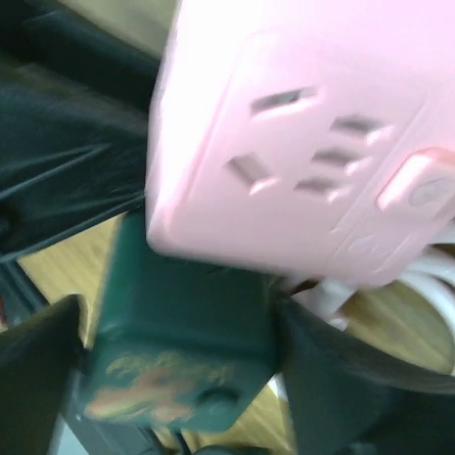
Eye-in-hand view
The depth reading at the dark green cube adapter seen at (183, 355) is 11.5cm.
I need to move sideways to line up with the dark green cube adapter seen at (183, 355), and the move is 0.3cm right.
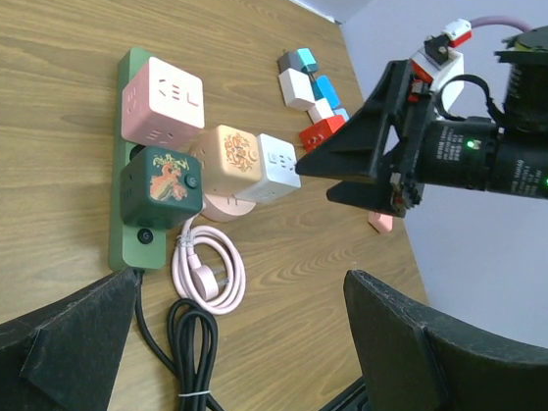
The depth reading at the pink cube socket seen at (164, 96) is 34.6cm.
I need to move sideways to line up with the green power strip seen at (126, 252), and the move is 11.0cm left.
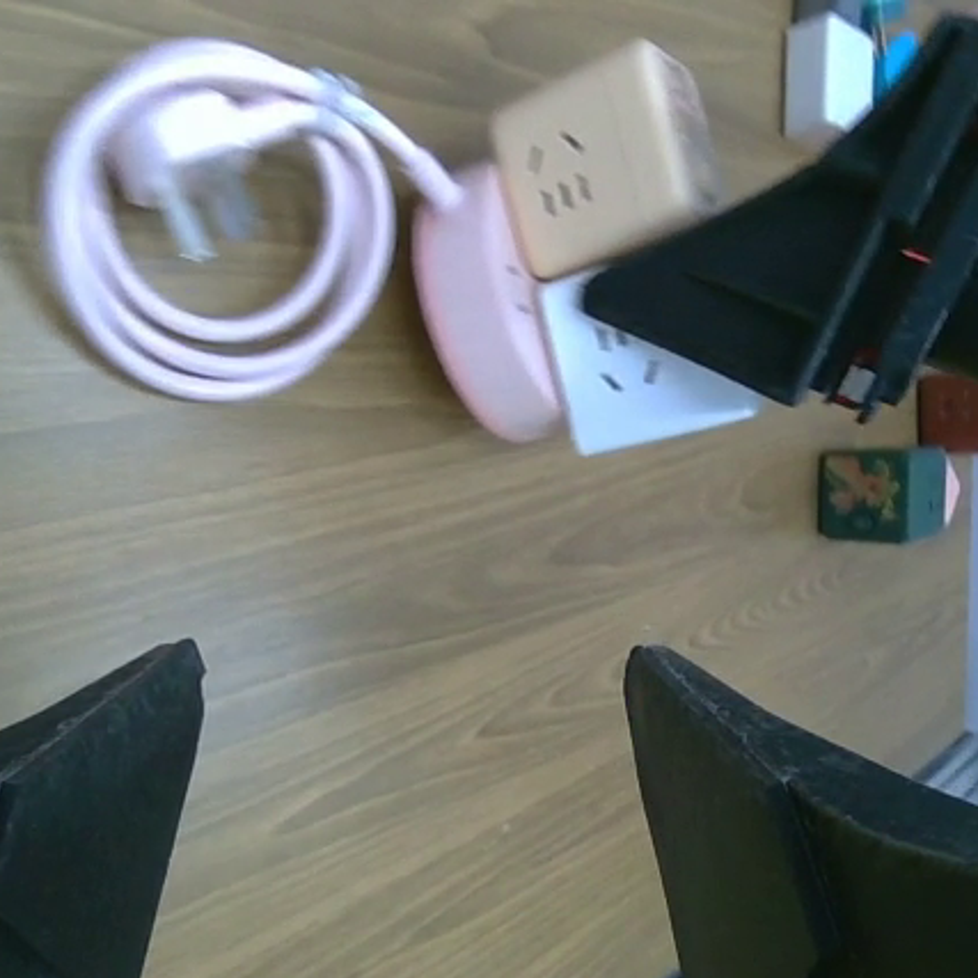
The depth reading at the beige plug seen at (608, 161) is 26.9cm.
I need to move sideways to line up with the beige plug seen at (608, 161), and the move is 5.5cm right.
